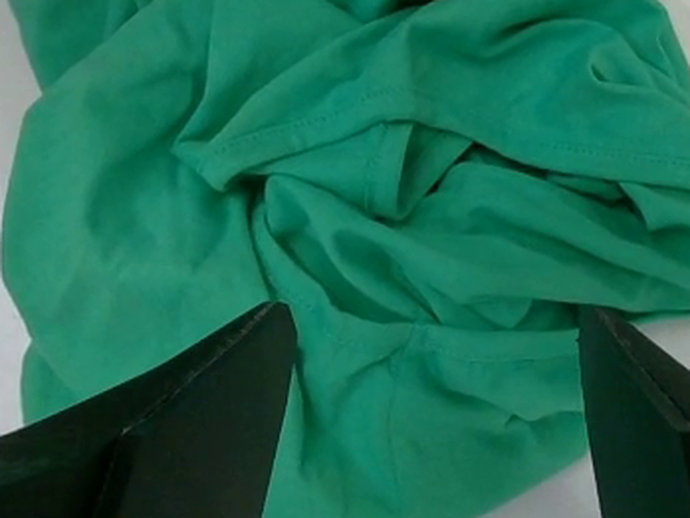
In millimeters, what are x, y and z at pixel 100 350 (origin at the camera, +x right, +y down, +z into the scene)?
(-77, 29, 263)

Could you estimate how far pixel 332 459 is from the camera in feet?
0.810

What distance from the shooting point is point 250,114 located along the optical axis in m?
0.234

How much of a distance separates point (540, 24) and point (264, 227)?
0.108 meters

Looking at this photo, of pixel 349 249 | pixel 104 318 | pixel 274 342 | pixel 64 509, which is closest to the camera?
pixel 64 509

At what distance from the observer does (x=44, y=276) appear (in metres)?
0.256

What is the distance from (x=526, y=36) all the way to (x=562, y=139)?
0.035 meters

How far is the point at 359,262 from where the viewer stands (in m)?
0.231

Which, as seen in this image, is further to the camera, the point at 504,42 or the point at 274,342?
the point at 504,42

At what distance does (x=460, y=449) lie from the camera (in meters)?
0.248

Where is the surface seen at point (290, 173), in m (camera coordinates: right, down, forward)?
(-0.016, -0.025, 0.235)

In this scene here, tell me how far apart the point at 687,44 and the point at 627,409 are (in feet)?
0.665

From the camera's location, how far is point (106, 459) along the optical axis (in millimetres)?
82

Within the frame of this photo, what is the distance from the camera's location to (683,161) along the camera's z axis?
0.234m

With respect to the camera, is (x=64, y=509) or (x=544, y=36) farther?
(x=544, y=36)

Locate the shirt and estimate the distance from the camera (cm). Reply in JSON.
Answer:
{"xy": [407, 149], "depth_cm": 23.9}

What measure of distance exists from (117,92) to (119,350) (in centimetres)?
8.0

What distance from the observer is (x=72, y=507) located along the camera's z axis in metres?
0.074
